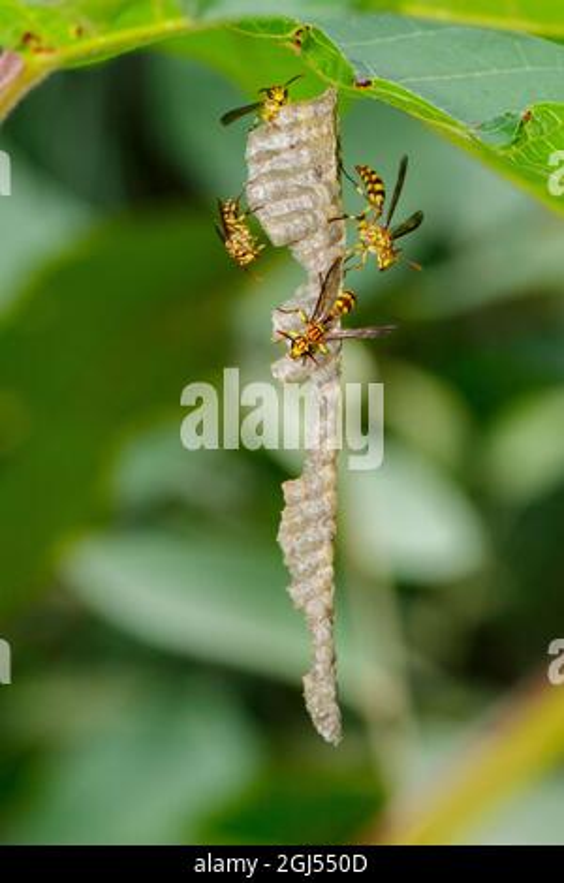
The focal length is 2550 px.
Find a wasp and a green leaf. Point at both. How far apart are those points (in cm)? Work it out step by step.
Wasp: pixel (326, 320), depth: about 38.4 cm
Green leaf: pixel (209, 602), depth: about 70.9 cm
Offset across the image: about 6.9 cm
Depth offset = 70.9 - 38.4 = 32.5 cm
Straight-line distance = sqrt(offset across the image^2 + depth offset^2) = sqrt(6.9^2 + 32.5^2) = 33.2 cm
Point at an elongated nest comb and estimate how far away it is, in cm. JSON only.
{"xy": [314, 247], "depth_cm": 38.7}
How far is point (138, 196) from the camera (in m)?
0.785
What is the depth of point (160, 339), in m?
0.634
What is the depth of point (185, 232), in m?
0.610
